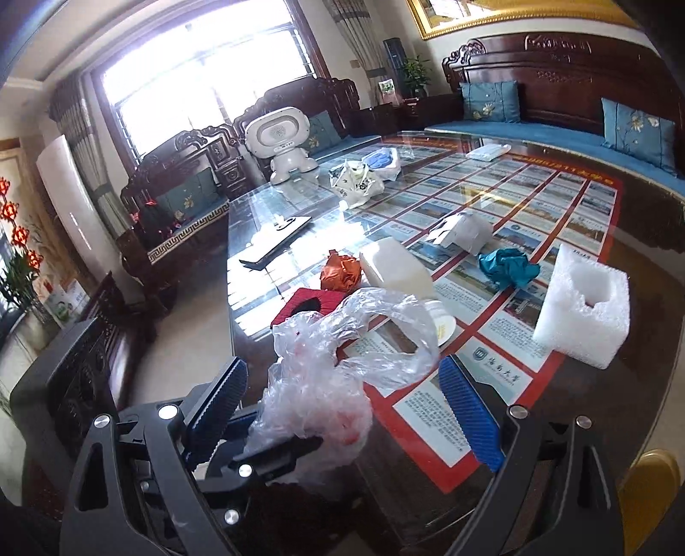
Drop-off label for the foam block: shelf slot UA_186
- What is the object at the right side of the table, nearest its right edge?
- It is a block of white foam with a hollow in it.
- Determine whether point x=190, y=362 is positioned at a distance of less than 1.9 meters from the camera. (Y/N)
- Y
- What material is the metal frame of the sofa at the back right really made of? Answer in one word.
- Wood
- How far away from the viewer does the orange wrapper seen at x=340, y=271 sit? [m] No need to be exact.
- 0.3 meters from the camera.
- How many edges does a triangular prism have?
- A triangular prism has nine edges.
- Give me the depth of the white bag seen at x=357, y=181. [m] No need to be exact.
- Roughly 0.5 meters.
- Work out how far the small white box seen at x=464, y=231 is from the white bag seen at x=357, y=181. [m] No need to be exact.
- I'd say 0.3 meters.
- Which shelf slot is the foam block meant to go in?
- The foam block should go in shelf slot UA_186.
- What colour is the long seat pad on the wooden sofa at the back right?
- The seat pad is blue.
